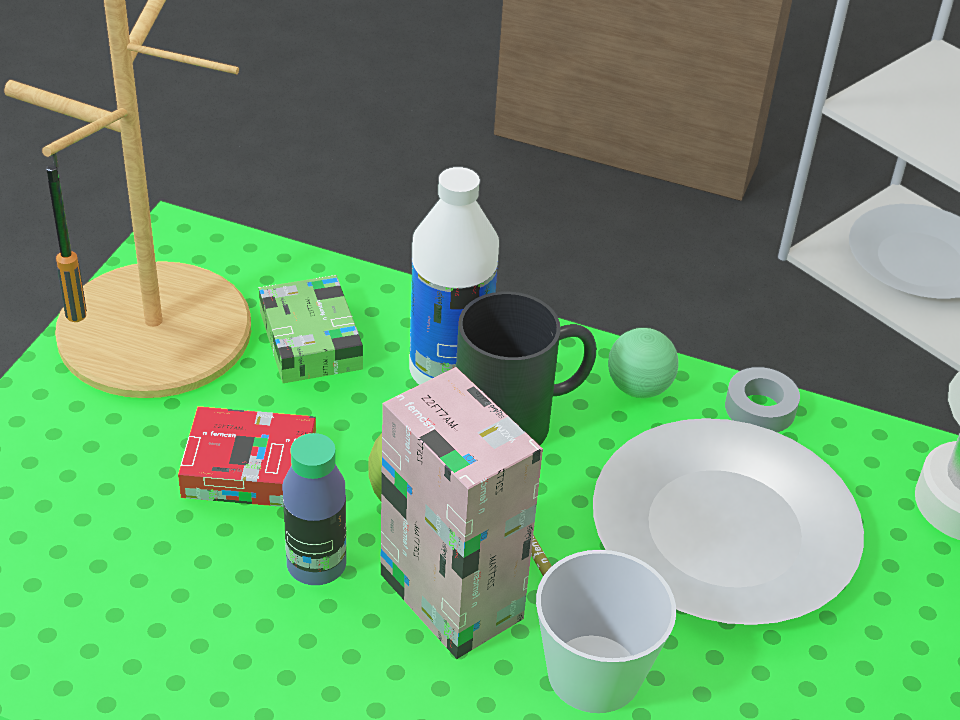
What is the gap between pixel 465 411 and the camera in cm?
101.7

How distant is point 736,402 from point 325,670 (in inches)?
15.83

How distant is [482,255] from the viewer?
1.19 metres

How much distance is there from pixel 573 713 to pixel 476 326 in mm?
315

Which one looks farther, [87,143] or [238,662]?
[87,143]

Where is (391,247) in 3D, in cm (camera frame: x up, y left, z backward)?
(17.1, 13.4, -240.0)

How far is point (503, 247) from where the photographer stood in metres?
2.41

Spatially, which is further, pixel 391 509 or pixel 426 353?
pixel 426 353

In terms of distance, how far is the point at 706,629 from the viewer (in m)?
1.12

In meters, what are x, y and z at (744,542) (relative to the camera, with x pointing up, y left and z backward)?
(-0.136, -0.197, -1.175)

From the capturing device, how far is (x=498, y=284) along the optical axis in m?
2.35

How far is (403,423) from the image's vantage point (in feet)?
3.31

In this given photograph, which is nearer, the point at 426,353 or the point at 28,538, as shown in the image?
the point at 28,538

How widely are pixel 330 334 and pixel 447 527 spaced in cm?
31.1

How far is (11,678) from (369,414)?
345 mm

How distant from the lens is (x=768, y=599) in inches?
44.41

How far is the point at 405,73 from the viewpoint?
2747 mm
